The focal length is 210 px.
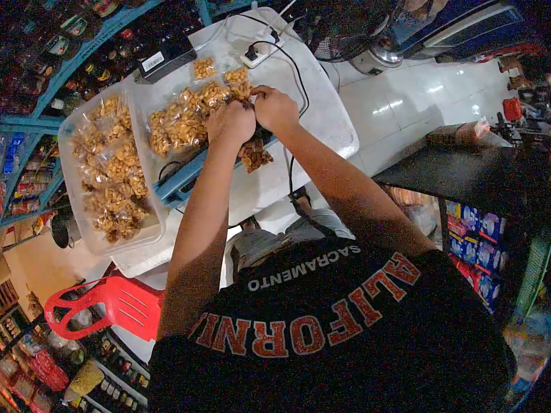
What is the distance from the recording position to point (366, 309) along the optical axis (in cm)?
13.4

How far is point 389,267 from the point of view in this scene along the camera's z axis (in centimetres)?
15.1

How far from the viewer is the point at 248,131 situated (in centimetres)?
30.5

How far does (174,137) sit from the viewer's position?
0.390 m

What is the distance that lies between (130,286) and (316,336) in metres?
1.111

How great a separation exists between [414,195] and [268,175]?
83.7cm

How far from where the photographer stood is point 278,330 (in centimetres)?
14.6

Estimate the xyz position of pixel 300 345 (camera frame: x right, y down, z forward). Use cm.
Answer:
(2.1, 10.6, 13.6)

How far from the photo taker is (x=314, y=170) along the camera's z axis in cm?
28.4

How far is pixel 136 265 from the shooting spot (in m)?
0.461

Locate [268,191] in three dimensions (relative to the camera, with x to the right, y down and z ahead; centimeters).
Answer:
(-1.4, -3.4, 47.0)

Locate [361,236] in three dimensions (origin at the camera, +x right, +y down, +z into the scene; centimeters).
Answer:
(11.2, 3.8, 25.8)

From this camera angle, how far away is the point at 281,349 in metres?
0.136

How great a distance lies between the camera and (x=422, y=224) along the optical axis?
913mm
